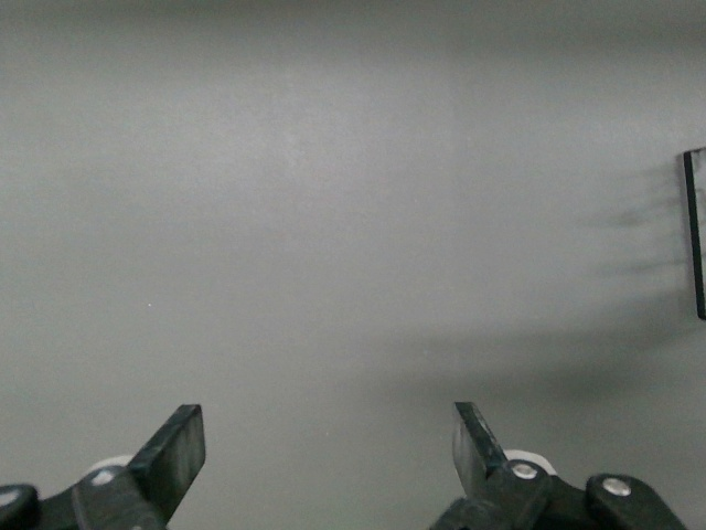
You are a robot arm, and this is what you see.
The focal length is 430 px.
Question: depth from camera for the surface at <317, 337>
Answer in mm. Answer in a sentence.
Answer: Its depth is about 591 mm.

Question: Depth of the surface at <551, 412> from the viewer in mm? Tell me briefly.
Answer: 590 mm or so.

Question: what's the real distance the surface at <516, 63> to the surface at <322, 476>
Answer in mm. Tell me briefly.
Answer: Estimated: 619 mm.

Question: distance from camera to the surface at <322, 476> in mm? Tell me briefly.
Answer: Looks like 612 mm.

